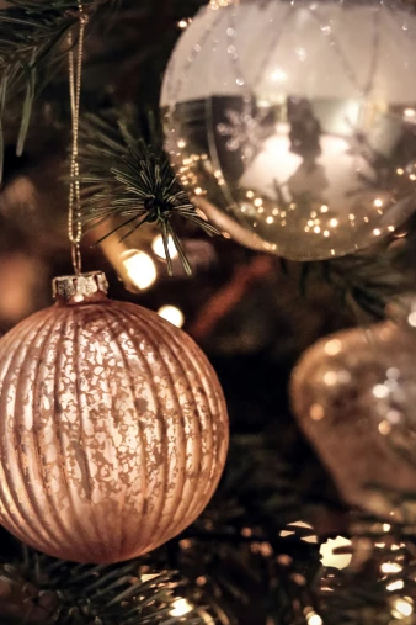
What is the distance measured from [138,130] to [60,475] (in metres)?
0.17

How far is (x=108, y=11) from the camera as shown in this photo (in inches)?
18.7

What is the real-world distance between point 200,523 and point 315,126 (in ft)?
1.07

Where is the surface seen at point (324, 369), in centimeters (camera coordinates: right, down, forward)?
(7, 4, 58)

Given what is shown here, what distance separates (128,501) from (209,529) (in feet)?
0.49

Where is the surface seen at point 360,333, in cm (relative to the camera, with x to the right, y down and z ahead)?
(10, 1, 59)

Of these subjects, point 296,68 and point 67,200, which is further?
point 67,200

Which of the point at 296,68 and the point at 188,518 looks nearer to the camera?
the point at 296,68

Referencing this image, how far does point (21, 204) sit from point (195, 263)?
0.38 ft

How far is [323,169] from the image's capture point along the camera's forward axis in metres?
0.26

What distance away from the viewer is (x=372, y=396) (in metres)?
0.60

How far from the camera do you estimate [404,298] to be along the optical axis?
0.54 meters

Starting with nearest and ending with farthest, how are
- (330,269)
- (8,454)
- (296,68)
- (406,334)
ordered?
(296,68)
(8,454)
(330,269)
(406,334)

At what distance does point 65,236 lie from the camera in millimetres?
582

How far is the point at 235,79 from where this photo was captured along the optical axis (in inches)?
10.4

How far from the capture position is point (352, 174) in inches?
10.3

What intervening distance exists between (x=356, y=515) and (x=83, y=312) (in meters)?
0.22

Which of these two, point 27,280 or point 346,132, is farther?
point 27,280

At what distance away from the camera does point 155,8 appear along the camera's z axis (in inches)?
20.7

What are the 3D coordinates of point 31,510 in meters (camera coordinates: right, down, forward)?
(-0.08, 0.08, 0.40)

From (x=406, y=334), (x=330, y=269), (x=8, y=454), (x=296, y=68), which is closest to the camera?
(x=296, y=68)

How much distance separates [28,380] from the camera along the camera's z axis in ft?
1.28

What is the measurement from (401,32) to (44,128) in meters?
0.32
